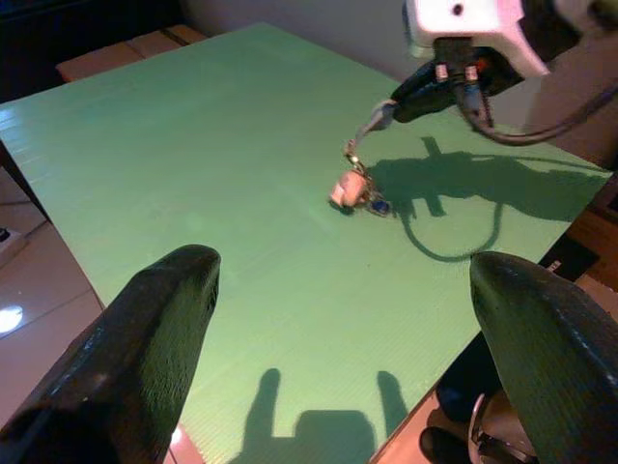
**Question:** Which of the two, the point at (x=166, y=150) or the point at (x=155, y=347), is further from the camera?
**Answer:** That's the point at (x=166, y=150).

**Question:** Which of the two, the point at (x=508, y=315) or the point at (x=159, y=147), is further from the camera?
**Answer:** That's the point at (x=159, y=147).

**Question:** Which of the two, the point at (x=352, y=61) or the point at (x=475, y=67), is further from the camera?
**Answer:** That's the point at (x=352, y=61).

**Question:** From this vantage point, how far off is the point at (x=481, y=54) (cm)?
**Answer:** Depth: 23.4 centimetres.

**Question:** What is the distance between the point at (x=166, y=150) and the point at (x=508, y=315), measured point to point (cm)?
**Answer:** They're about 43.7 centimetres apart.

